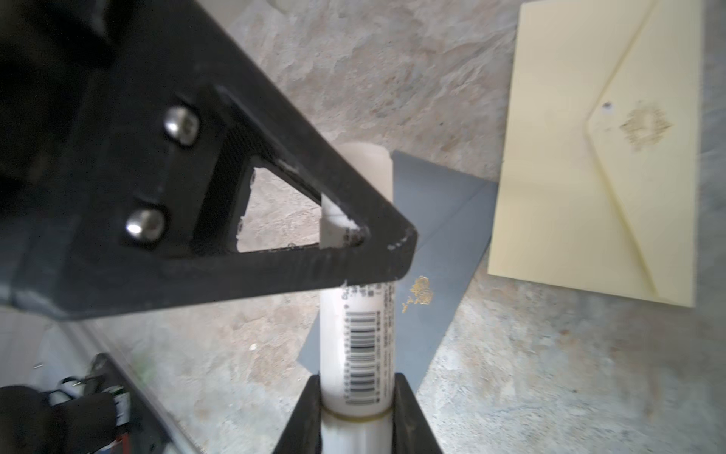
Of the cream envelope @ 569,177 and the glue stick @ 356,341, how many sit further left in the photo than the glue stick @ 356,341: none or one? -> none
To guard the glue stick @ 356,341 against a sideways collision with the cream envelope @ 569,177, on which side of the glue stick @ 356,341 should a bumper go, left or right? -> right
Someone says the glue stick @ 356,341 is farther from the camera than the cream envelope @ 569,177. Are they right? -> no
